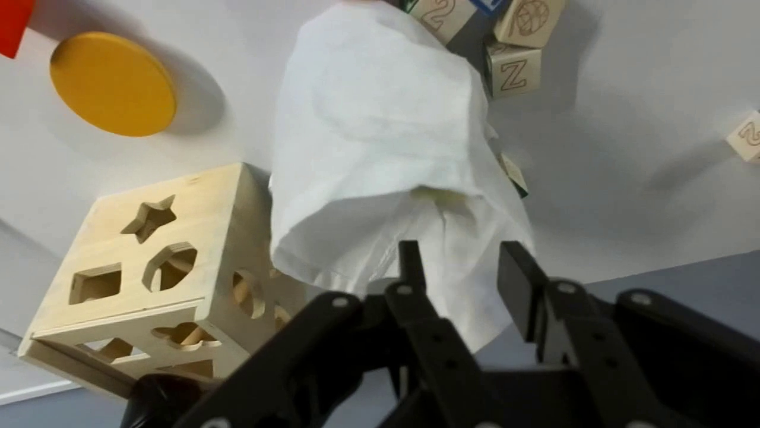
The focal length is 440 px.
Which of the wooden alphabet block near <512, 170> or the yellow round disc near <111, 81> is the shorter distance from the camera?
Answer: yellow round disc
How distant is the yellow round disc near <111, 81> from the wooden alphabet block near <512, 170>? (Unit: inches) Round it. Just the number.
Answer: 12
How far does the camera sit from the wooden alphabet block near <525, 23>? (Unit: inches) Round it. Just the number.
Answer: 10
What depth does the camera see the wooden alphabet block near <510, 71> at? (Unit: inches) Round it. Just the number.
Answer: 11
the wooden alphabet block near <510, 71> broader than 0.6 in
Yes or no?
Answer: Yes
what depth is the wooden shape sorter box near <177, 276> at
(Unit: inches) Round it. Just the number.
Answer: 13
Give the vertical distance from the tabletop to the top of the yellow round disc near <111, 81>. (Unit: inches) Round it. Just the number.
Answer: 1
